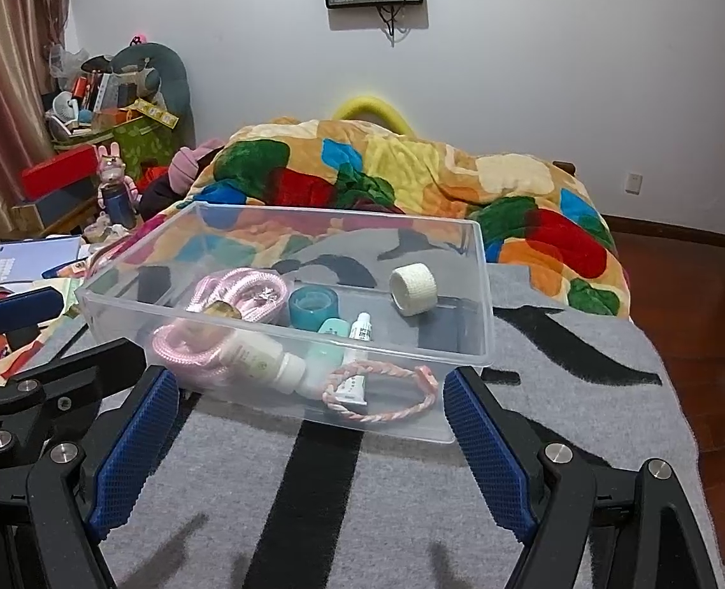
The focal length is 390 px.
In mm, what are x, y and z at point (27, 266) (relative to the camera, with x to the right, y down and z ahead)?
(-781, -54, 677)

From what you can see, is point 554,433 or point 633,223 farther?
point 633,223

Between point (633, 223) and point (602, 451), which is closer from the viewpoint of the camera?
point (602, 451)

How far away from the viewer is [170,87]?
4.903ft

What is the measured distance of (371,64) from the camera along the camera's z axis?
146.5 centimetres

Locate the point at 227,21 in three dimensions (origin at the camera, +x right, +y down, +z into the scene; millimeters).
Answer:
(-574, -1245, 1396)

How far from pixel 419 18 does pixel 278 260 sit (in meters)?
1.480

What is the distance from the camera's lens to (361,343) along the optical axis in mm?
184

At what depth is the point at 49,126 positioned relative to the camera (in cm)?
137.3

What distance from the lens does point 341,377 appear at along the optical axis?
0.657 ft

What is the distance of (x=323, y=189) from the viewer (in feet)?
2.499

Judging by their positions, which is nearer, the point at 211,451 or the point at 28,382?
the point at 28,382

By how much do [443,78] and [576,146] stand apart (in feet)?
2.231

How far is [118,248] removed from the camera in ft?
2.056

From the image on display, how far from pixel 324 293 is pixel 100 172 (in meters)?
1.111

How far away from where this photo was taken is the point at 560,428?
0.715 feet

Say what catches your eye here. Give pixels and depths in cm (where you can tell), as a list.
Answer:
- pink-and-white braided bracelet (383, 390)
- white squat bottle (262, 358): 20.5 cm
- small white dropper tube (362, 327)

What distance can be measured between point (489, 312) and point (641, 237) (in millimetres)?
1990
